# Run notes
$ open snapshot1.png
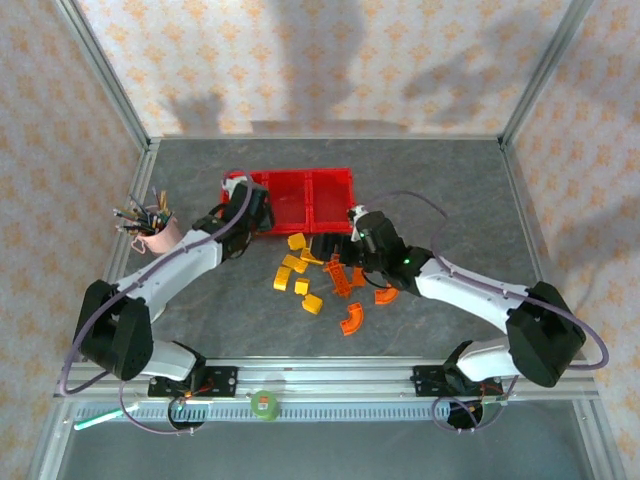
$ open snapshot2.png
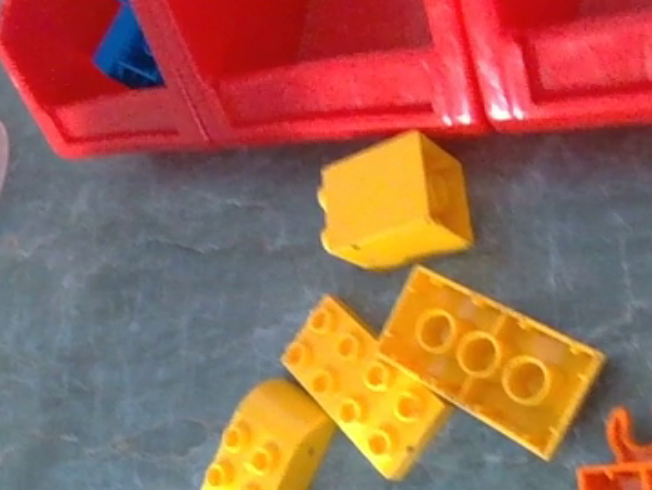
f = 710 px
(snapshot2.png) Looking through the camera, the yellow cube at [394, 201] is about 23cm away.
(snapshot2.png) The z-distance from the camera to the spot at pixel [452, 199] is 24cm.
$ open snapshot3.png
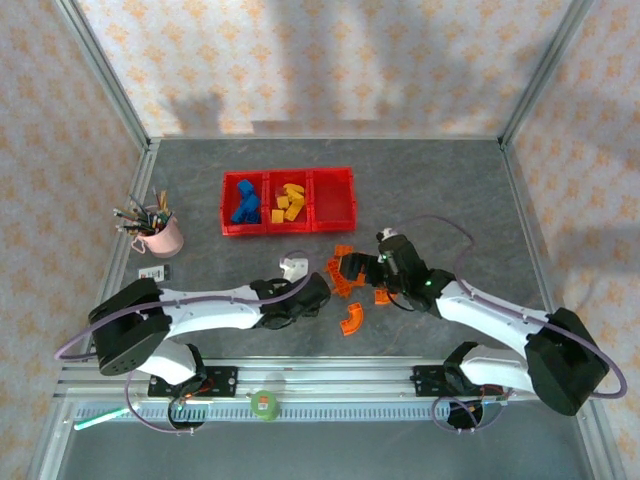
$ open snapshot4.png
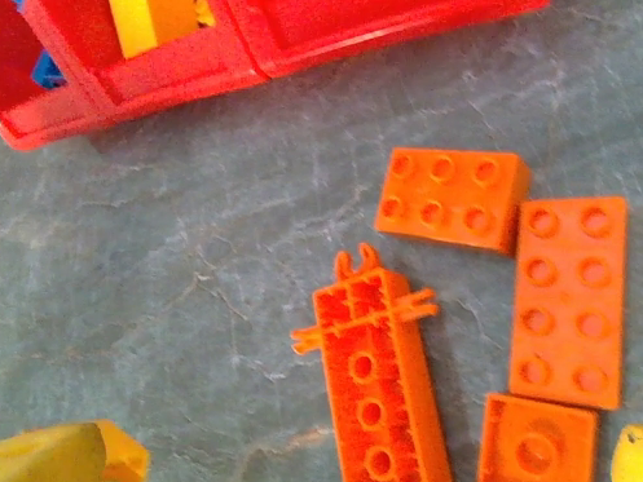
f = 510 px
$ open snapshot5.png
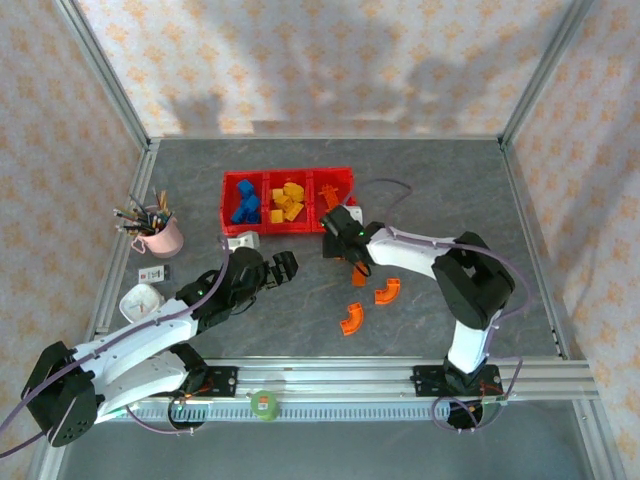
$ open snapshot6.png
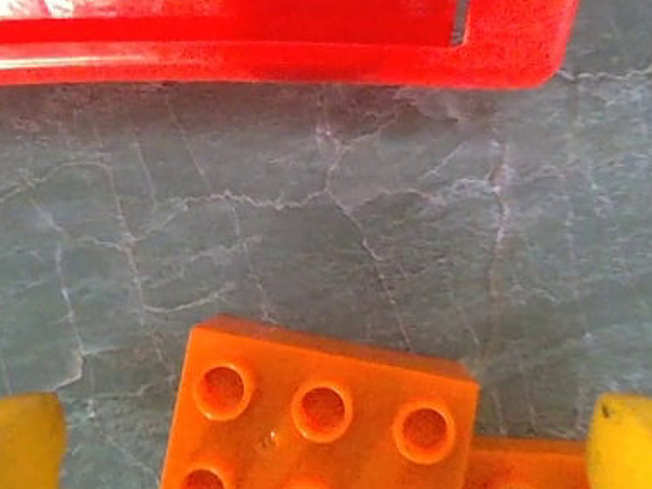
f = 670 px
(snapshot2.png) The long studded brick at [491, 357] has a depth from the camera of 21cm.
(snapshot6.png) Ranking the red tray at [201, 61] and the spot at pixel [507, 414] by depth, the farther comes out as the spot at pixel [507, 414].
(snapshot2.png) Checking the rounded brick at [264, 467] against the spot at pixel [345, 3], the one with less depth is the rounded brick at [264, 467].
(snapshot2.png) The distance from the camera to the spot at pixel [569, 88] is 20cm.
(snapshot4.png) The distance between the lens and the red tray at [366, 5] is 19cm.
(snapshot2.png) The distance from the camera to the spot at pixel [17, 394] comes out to 39cm.
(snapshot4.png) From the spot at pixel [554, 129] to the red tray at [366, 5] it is 8cm.
